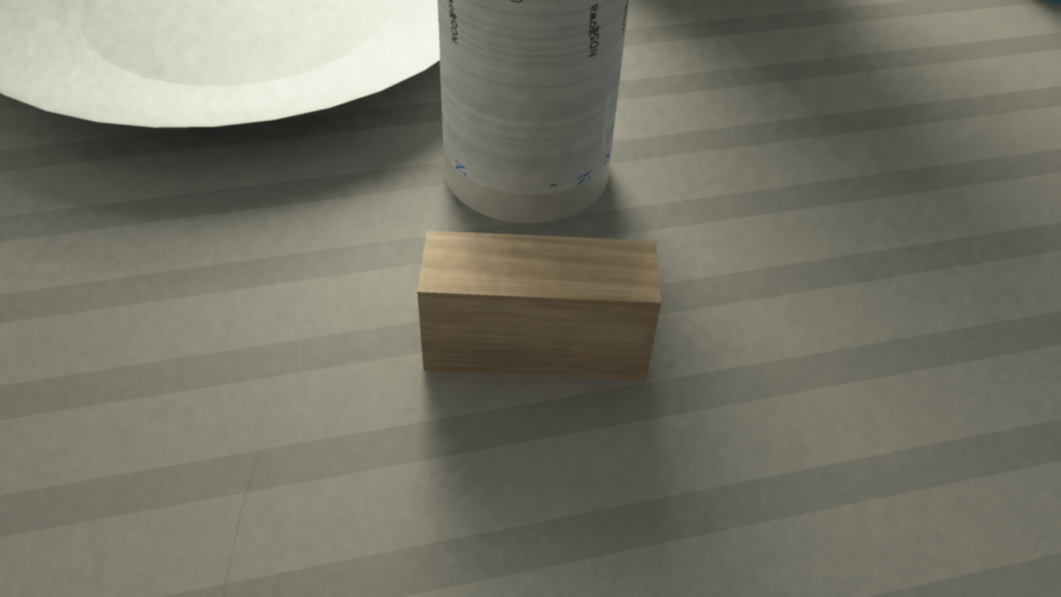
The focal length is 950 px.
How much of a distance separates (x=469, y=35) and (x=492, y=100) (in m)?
0.025

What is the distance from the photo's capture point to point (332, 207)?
0.384 metres

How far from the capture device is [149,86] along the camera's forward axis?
1.398 ft

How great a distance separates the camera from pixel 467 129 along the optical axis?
0.359m

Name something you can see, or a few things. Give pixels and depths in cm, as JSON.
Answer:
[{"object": "block", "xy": [538, 305], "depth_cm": 30.1}]

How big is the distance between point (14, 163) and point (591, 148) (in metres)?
0.241

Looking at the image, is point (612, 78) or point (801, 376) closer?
point (801, 376)

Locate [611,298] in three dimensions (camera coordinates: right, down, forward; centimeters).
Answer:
(2.6, 0.0, 29.9)

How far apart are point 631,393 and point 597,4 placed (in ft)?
0.432

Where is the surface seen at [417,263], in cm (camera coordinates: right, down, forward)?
(-4.3, -1.4, 36.3)

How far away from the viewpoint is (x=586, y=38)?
1.070 feet

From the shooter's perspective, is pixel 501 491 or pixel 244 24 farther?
pixel 244 24

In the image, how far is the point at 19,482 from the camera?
29.2cm

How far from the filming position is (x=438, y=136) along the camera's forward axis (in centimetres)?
41.9

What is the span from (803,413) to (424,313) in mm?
131

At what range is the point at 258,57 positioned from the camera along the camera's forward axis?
45.0 cm

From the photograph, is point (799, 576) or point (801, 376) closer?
point (799, 576)

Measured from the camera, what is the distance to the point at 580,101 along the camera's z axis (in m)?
0.345
